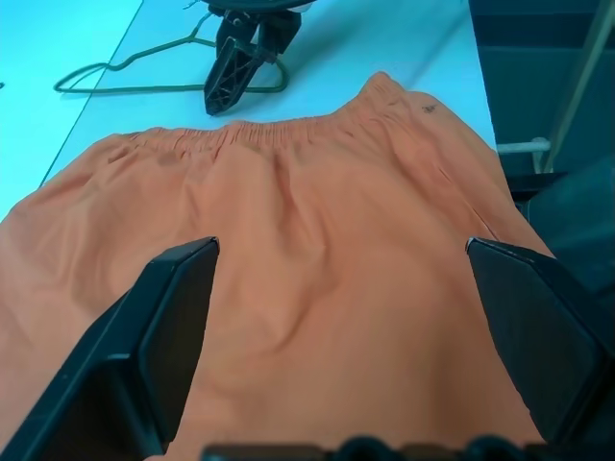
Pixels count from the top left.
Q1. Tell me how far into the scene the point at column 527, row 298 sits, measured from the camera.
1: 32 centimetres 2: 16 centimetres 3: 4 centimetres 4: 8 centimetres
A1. 4

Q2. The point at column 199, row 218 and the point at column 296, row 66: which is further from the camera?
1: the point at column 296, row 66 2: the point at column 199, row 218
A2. 1

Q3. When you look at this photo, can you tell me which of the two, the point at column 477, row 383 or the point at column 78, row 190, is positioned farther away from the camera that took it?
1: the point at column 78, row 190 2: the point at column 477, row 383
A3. 1

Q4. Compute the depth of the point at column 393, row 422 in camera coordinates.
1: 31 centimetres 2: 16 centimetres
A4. 2

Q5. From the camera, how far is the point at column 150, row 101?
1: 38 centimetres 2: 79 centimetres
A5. 1

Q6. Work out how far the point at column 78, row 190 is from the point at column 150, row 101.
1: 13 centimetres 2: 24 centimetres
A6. 1

